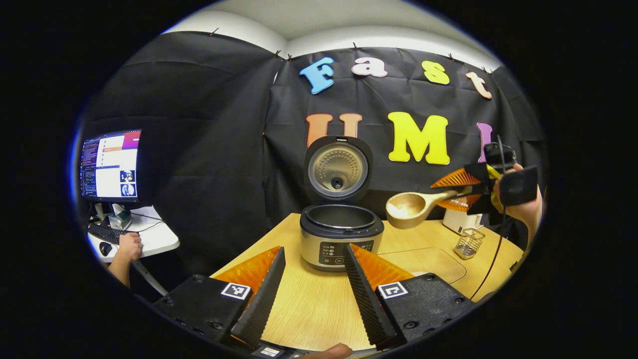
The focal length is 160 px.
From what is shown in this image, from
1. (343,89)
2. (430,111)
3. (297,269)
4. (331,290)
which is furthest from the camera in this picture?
(343,89)

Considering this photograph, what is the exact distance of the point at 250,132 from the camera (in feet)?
2.679

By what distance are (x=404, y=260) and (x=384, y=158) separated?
1.734ft

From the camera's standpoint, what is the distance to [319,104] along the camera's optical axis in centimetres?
81.9

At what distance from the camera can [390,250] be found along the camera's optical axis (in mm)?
443

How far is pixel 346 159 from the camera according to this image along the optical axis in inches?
18.20

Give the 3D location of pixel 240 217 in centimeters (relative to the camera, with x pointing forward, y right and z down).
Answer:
(80.8, -44.2, 23.4)

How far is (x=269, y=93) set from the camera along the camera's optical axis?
0.867 metres

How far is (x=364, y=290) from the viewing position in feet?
0.238

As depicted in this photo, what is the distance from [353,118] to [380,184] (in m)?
0.408

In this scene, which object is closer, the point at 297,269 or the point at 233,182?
the point at 297,269

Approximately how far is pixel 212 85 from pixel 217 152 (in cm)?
44.5

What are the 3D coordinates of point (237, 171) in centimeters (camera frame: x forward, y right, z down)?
(77.9, -44.2, -5.8)

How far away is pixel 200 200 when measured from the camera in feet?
2.087

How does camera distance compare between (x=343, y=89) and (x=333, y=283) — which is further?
(x=343, y=89)

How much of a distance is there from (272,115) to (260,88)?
0.834 ft

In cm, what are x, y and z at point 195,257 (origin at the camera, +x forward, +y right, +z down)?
(58.2, -69.4, 48.6)

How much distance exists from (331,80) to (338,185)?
30.40 inches

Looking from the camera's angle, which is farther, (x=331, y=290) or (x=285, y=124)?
(x=285, y=124)

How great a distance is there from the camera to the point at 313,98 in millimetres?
830

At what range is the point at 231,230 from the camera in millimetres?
764

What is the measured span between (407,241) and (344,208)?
0.317m

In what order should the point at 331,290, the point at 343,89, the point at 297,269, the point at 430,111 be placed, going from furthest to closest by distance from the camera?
the point at 343,89, the point at 430,111, the point at 297,269, the point at 331,290
